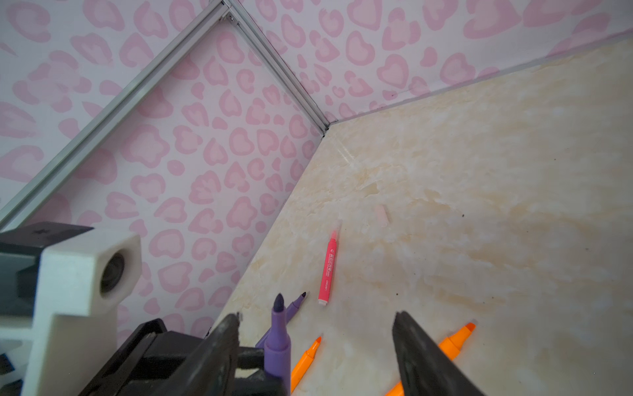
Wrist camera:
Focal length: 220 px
A list sorted from nearest to farthest from the camera puts the purple pen at (278, 341) before the orange pen at (306, 359). Is that order wrong or correct? Format: JSON
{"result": "correct"}
If a ripple spread out evenly in all directions from the camera, which object would it pass second, the orange pen at (306, 359) or the purple pen at (278, 341)? Format: JSON
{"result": "the orange pen"}
